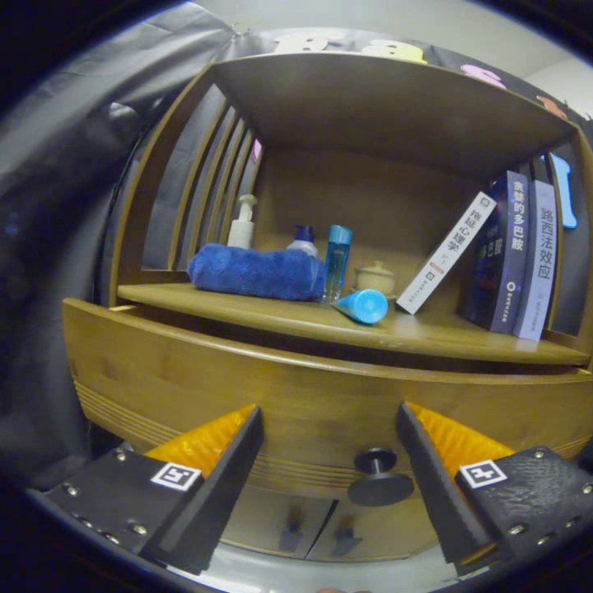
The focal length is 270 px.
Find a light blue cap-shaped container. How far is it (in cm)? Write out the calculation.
Location: (363, 306)
Endpoints: (350, 294), (383, 318)
Span in the image = √((383 − 350)² + (318 − 294)²) = 41 px
Real span ≈ 3.7 cm
Distance = focal length × real span ÷ span in the image = 270 × 3.7 ÷ 41 = 24.4 cm
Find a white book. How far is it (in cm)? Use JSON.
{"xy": [446, 252], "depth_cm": 36.5}
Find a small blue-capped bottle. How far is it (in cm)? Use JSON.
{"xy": [302, 240], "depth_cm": 48.1}
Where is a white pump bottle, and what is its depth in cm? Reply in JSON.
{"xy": [243, 222], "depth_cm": 44.4}
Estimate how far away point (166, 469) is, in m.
0.062
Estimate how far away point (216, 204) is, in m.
0.380
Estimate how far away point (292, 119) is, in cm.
37.6
